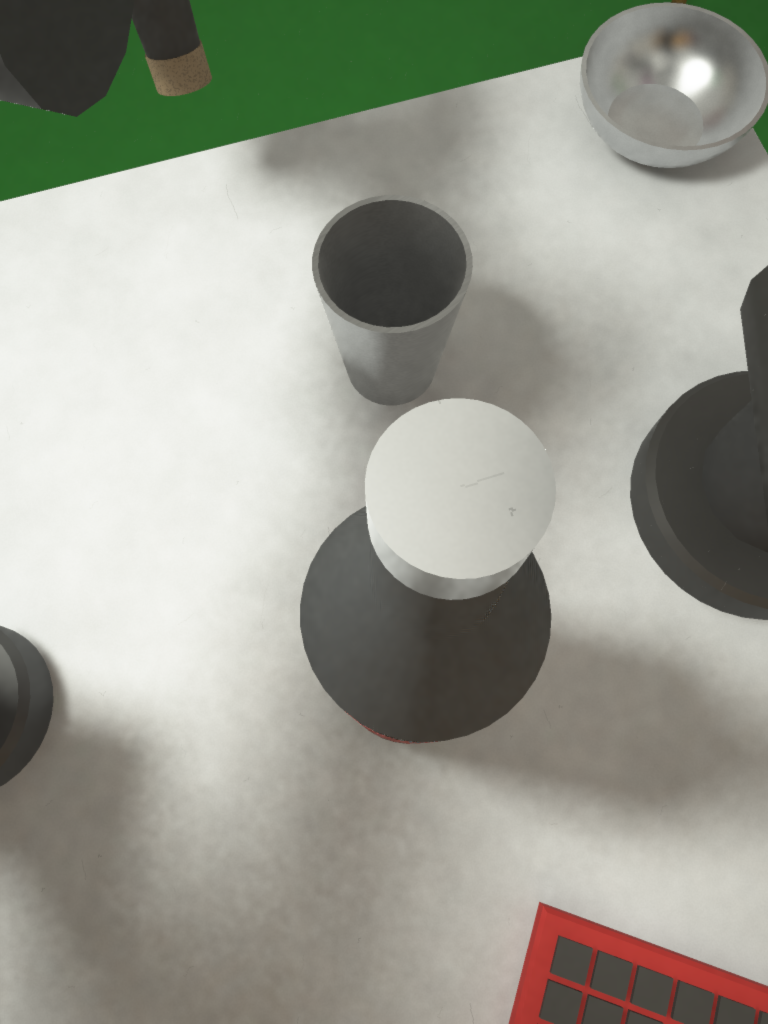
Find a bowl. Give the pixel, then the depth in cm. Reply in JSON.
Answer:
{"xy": [672, 84], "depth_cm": 51.6}

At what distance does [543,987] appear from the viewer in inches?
13.77

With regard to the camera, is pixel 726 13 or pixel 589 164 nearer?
pixel 589 164

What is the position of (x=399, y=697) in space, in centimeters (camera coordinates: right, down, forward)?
(0.4, 4.9, 19.9)

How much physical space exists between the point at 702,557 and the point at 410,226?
0.226m

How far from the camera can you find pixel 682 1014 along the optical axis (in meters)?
0.344

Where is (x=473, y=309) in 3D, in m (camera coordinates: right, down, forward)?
(0.056, -0.126, 0.471)

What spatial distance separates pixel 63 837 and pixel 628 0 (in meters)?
1.810

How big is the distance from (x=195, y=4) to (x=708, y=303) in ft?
5.027

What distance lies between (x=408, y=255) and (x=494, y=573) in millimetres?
326

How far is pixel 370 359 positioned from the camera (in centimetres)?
38.7

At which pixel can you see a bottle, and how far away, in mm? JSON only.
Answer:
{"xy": [447, 548], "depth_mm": 116}

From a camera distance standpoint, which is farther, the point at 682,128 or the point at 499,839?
the point at 682,128

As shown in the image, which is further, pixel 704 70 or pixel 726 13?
pixel 726 13

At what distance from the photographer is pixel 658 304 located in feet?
1.548

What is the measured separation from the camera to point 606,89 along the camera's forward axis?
1.672 feet

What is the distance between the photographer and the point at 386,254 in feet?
1.334

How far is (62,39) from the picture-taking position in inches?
7.04

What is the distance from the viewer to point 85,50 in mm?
188
